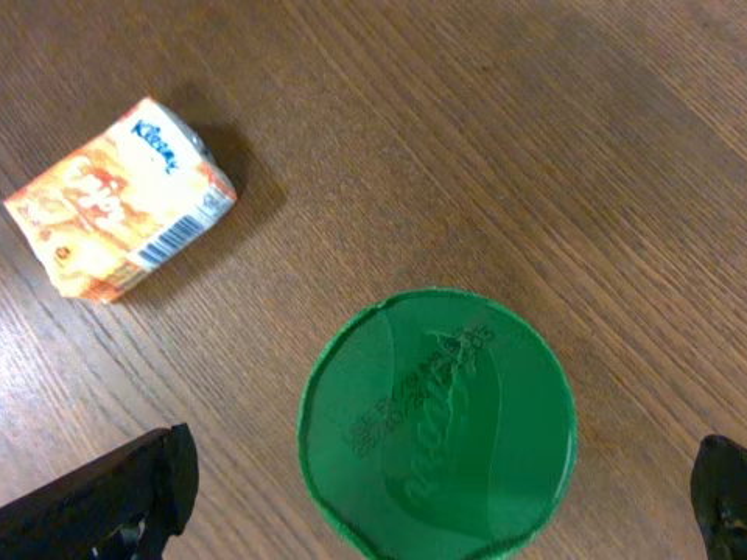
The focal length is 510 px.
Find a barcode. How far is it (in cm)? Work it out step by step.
Pixel: (184, 231)
Endpoints: (145, 261), (197, 221)
Span in pixels = √((197 − 145)² + (261 − 221)²) = 66 px
Actual span ≈ 2.6 cm
Depth = focal length × actual span ÷ span in pixels = 510 × 2.6 ÷ 66 = 20.1 cm
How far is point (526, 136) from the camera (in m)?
0.221
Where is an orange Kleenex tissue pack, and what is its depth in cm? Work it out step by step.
Pixel: (136, 193)
Endpoints: (43, 262), (202, 145)
Span in pixels = √((202 − 43)² + (262 − 145)²) = 197 px
Actual span ≈ 7.6 cm
Depth = focal length × actual span ÷ span in pixels = 510 × 7.6 ÷ 197 = 19.7 cm
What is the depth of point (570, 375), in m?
0.197
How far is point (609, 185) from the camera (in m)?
0.213
